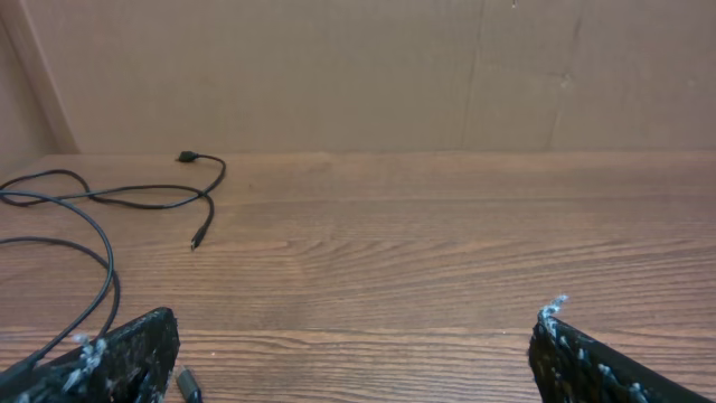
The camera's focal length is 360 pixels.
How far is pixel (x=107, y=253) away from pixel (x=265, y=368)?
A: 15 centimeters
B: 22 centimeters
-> B
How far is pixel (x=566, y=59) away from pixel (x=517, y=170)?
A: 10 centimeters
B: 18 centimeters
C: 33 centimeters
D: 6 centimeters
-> B
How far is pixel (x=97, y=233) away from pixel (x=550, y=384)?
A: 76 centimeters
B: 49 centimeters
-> B
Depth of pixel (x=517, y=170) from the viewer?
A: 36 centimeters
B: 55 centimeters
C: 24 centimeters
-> B
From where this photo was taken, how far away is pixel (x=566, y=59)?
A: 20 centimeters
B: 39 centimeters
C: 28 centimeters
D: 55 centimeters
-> D
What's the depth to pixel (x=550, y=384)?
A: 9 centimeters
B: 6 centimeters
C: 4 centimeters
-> A
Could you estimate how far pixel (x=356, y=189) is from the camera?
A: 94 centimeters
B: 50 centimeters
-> B
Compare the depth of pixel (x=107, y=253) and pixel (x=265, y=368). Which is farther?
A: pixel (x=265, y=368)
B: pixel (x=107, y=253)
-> B
